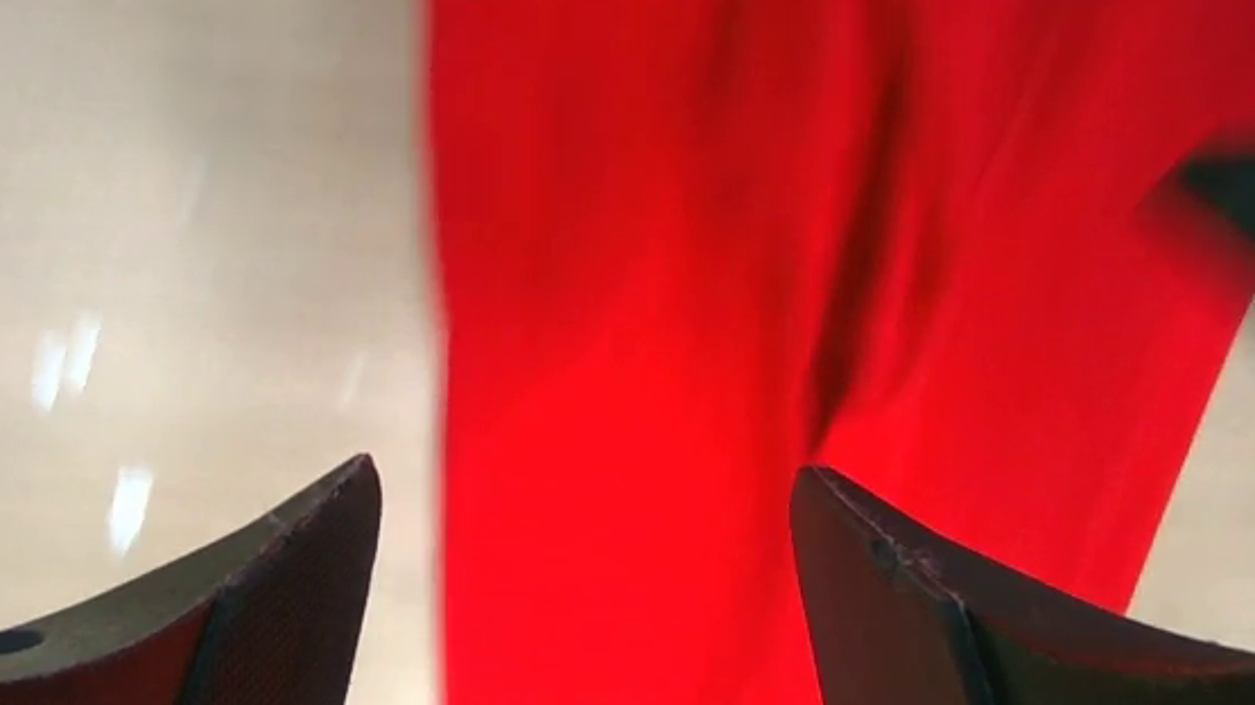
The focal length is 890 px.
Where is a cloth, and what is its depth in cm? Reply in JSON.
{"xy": [794, 274], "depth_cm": 22.7}
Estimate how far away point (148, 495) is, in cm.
23.3
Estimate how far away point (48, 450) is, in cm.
22.4
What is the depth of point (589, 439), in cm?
23.8
